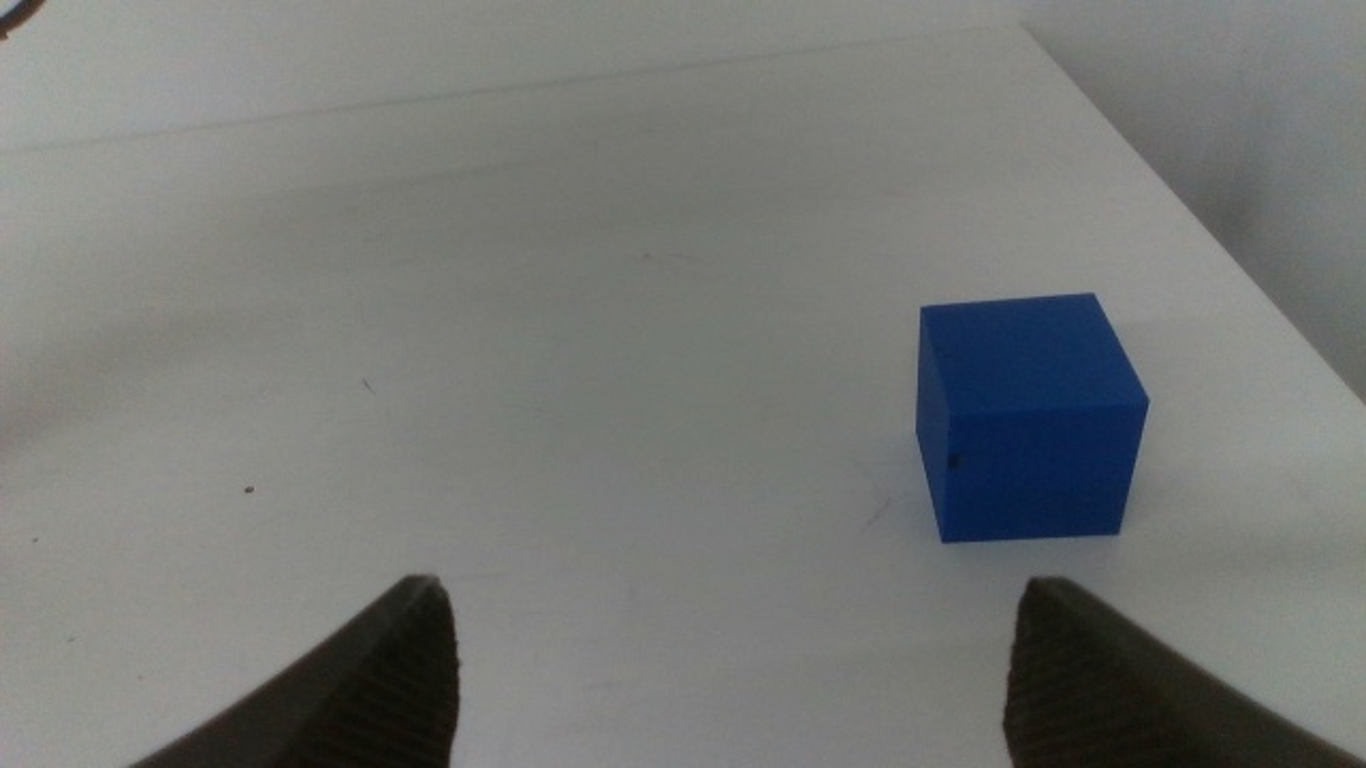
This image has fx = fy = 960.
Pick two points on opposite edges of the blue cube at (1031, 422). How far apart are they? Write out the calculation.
True size: about 7.0 cm
Edges: (1026, 299), (1037, 536)
Size in the image = sqrt((1037 - 1026)^2 + (536 - 299)^2) = 237 px
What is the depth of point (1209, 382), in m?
0.33
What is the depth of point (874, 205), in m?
0.45
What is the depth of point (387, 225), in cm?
49.0
